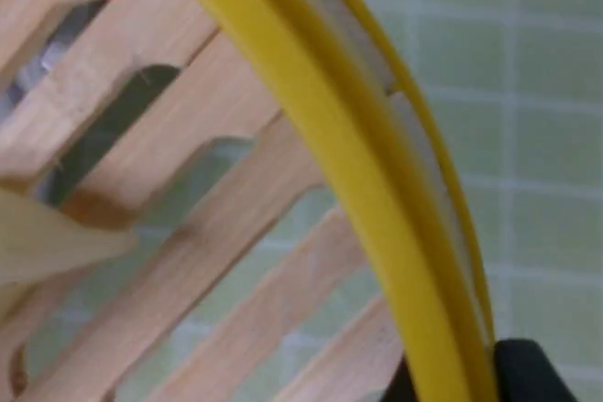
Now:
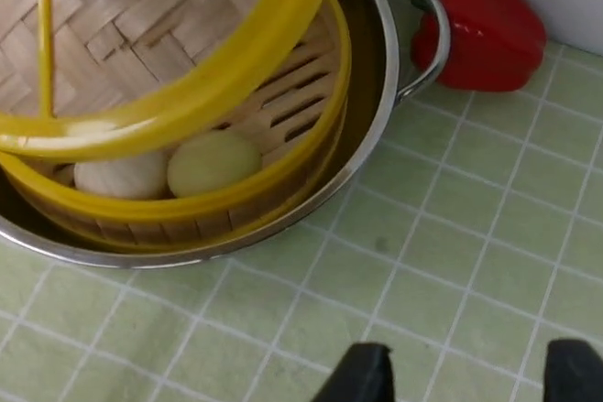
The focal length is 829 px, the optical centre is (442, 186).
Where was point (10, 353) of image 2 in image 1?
out of view
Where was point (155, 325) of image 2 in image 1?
out of view
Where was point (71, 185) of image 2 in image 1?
out of view
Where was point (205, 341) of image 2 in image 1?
out of view
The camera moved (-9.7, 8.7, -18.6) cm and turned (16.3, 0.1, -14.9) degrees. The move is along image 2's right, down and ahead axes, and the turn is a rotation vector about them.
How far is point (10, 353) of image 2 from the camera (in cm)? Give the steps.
Same point in image 1: out of view, so can't triangulate
Estimated depth ≈ 48.1 cm
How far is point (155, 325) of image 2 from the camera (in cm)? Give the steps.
Same point in image 1: out of view, so can't triangulate
Estimated depth ≈ 49.7 cm
